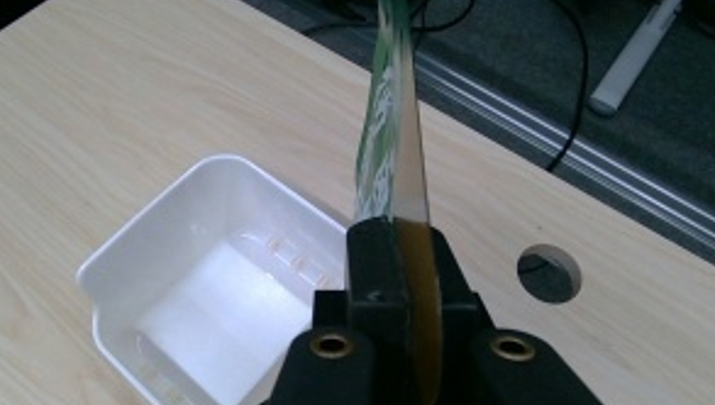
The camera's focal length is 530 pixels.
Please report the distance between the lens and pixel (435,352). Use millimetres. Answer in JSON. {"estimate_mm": 75}
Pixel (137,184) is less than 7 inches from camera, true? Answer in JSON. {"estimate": false}
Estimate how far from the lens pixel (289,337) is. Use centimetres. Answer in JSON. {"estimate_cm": 37.2}
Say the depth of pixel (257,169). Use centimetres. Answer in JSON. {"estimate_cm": 33.6}
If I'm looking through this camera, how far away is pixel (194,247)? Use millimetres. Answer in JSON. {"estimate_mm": 377}
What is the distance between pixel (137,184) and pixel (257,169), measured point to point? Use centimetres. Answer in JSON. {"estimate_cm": 15.4}
